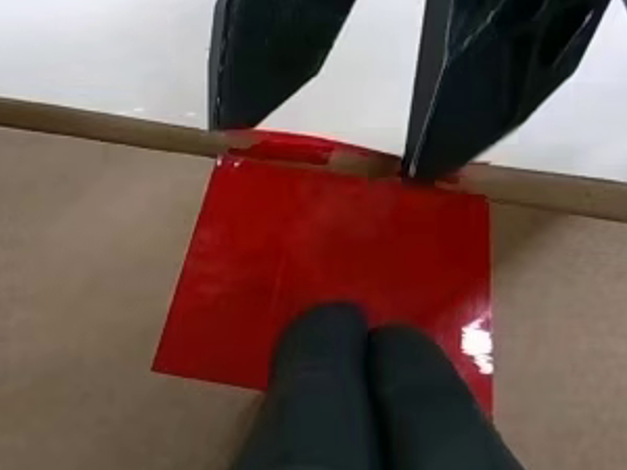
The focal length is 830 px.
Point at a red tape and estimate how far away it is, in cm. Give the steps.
Position in the image: (289, 239)
Edge pixels: (185, 263), (489, 308)
Size in the image = √((489 − 185)² + (308 − 263)²) = 307 px
Actual size ≈ 4.5 cm
Depth = focal length × actual size ÷ size in the image = 830 × 4.5 ÷ 307 = 12.2 cm
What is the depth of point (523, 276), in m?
0.125
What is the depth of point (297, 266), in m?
0.124
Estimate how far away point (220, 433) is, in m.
0.105
